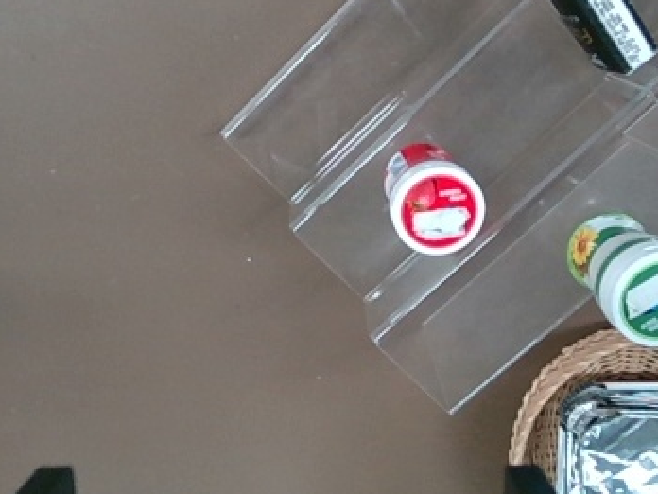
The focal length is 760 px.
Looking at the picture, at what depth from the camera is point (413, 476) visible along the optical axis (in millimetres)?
672

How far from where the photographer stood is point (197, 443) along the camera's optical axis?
2.185 feet

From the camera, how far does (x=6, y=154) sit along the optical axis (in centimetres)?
58.4

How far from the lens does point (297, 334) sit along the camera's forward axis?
2.065 feet

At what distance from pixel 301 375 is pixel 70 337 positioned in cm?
19.5

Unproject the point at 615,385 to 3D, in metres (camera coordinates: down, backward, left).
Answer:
(0.107, -0.587, -0.223)

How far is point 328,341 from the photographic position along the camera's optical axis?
2.071ft

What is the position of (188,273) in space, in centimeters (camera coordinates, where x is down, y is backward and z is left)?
(2.1, -61.3, 11.4)

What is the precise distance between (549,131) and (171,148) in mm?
293

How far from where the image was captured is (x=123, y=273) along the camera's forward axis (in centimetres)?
61.4

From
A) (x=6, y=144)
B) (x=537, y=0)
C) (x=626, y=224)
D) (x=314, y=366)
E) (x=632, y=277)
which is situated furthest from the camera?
(x=314, y=366)

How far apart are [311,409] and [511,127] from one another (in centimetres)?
29.0

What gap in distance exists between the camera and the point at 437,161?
0.40 meters

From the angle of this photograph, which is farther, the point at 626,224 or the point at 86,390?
the point at 86,390

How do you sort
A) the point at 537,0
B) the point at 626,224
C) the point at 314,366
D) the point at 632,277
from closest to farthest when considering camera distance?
the point at 632,277 < the point at 626,224 < the point at 537,0 < the point at 314,366

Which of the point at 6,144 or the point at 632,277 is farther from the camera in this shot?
the point at 6,144

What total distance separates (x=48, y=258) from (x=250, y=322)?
17.1 cm

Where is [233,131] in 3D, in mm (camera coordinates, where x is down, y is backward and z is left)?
(-88, -569, 73)

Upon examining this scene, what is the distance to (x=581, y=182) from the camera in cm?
51.4

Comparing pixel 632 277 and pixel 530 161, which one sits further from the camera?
pixel 530 161

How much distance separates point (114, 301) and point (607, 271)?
399mm

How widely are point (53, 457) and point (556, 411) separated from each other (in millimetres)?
446

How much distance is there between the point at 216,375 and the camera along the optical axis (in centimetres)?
64.3
